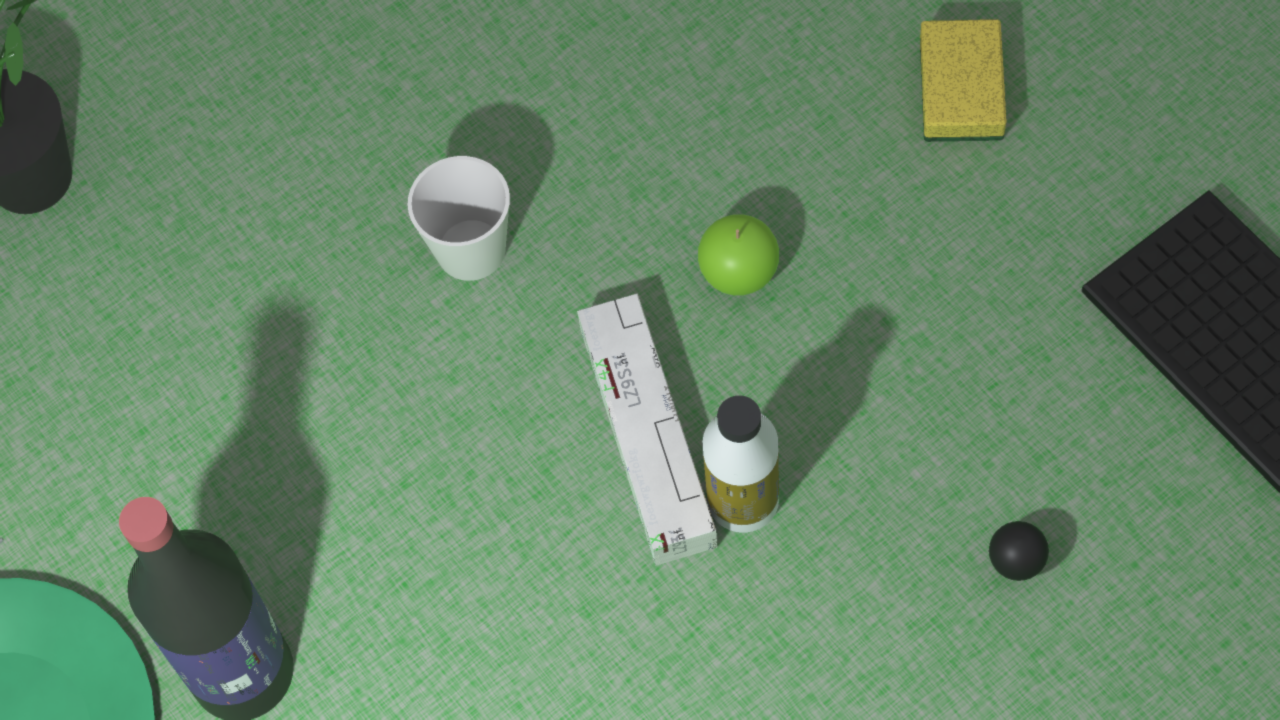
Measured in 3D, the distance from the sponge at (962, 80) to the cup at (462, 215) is 0.41 metres.
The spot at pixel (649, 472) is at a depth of 1.81 metres.
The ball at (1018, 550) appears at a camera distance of 1.76 metres.
